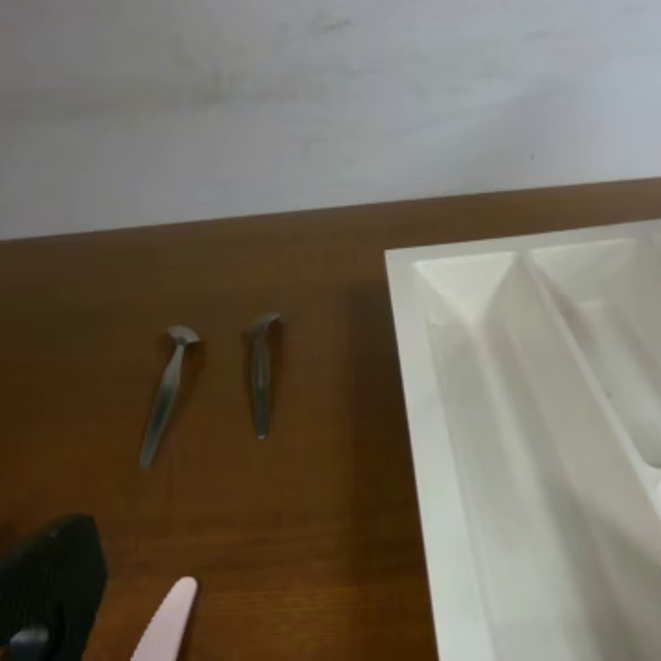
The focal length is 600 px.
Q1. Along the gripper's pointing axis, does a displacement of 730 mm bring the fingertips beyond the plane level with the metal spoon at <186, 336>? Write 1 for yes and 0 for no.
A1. 1

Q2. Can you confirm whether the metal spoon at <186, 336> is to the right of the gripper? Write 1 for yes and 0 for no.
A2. 0

